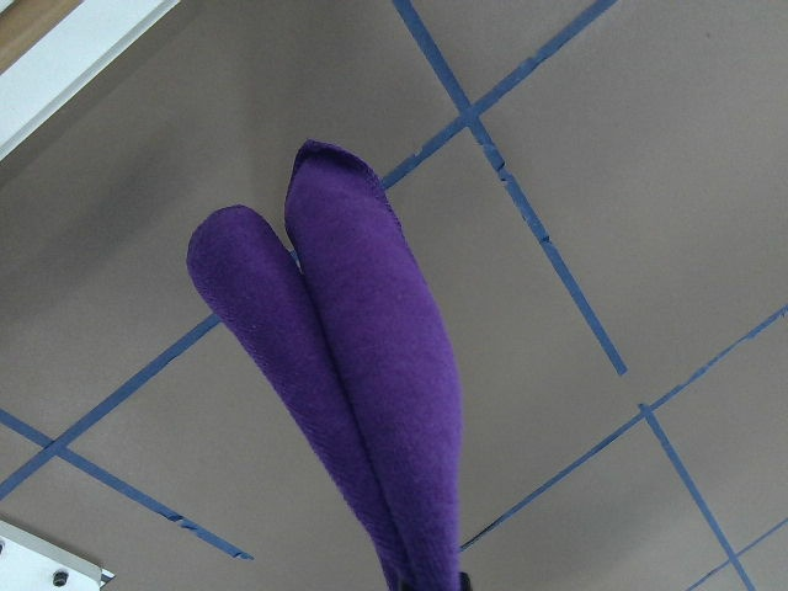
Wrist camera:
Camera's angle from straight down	32 deg
